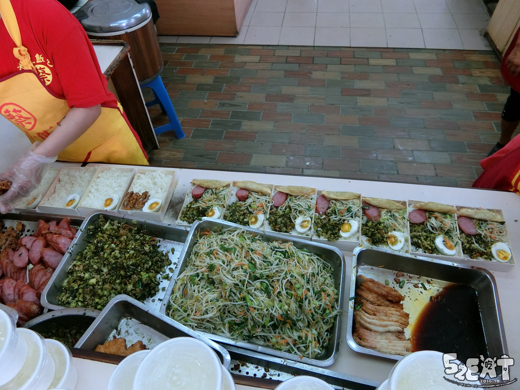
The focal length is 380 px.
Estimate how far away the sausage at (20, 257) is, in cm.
102.5
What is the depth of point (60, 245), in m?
1.03
